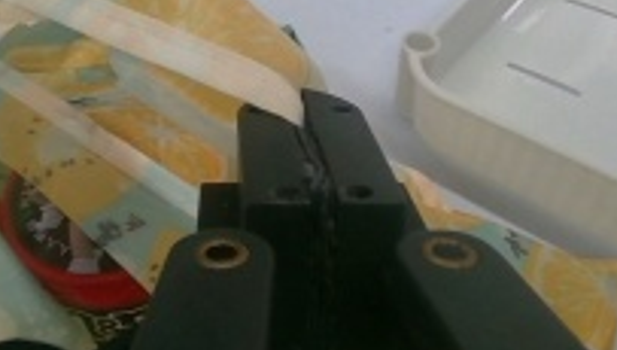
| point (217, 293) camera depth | 66 millimeters |
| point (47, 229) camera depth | 181 millimeters |
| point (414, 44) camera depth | 287 millimeters |
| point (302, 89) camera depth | 124 millimeters |
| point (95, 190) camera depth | 170 millimeters |
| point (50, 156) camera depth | 173 millimeters |
